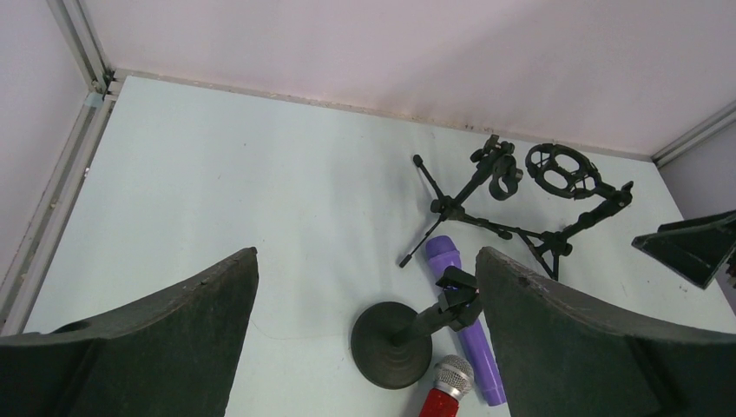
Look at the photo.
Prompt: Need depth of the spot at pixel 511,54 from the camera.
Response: 629 mm

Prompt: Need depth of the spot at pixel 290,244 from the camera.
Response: 526 mm

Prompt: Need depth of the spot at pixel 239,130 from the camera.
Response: 598 mm

